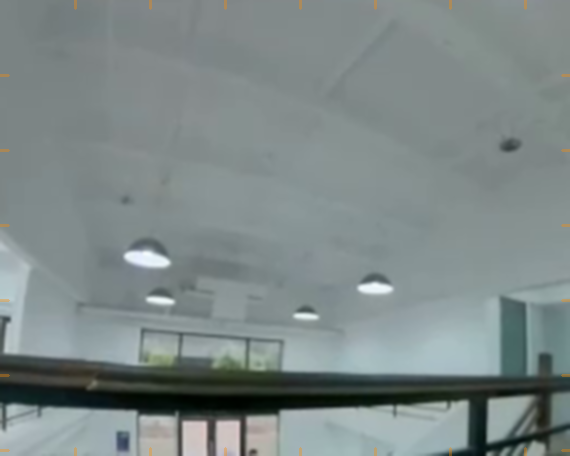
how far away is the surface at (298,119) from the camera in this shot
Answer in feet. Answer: 13.7
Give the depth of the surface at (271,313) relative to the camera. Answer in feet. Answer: 24.4
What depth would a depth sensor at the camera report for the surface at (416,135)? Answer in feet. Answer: 13.2
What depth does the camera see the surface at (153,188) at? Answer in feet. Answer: 18.3
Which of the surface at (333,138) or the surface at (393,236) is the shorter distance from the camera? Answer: surface at (333,138)
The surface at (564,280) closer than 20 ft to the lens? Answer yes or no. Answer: Yes
